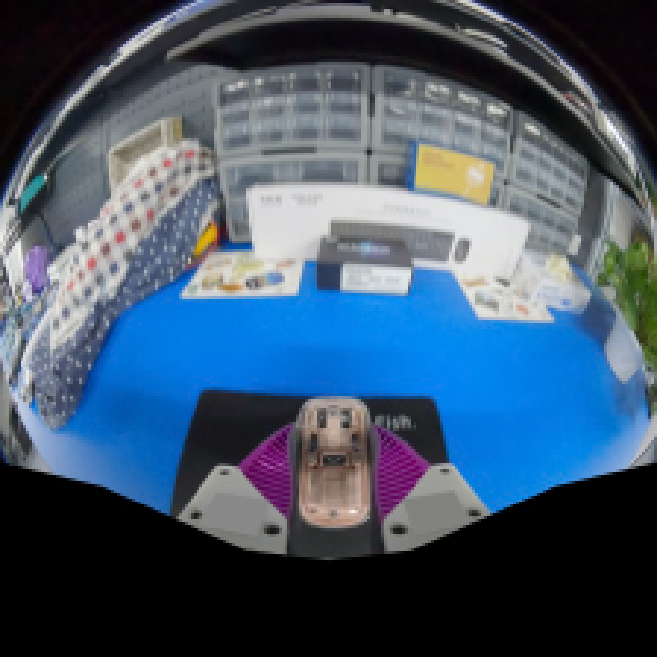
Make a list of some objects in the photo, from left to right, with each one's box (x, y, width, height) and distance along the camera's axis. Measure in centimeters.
- black mouse pad: [170, 390, 279, 126]; 23.0 cm
- clear plastic drawer cabinet: [220, 153, 147, 90]; 40.8 cm
- white keyboard box: [246, 185, 285, 94]; 41.3 cm
- small black box: [317, 238, 97, 58]; 36.3 cm
- yellow box: [408, 141, 88, 64]; 32.5 cm

